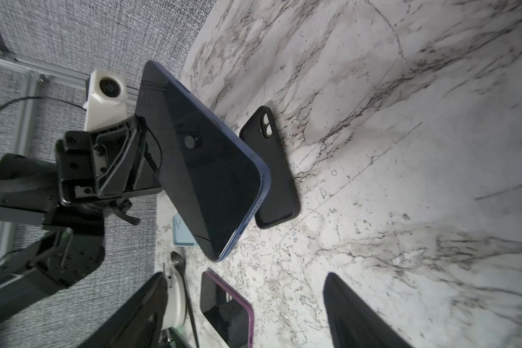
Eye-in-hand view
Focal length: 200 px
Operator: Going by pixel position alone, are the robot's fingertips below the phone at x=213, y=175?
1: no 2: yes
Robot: 2
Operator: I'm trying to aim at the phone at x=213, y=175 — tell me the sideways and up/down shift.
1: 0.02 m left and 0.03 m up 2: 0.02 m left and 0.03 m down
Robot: 1
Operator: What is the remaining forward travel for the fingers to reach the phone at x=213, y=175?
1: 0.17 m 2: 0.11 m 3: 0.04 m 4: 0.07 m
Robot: 3
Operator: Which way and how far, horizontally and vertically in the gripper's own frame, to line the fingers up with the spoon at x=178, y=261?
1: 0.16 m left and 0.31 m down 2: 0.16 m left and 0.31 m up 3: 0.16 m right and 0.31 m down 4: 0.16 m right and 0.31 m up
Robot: 1
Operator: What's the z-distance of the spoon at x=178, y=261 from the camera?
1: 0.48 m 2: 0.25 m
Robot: 1
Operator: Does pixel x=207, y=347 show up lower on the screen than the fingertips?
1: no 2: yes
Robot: 2
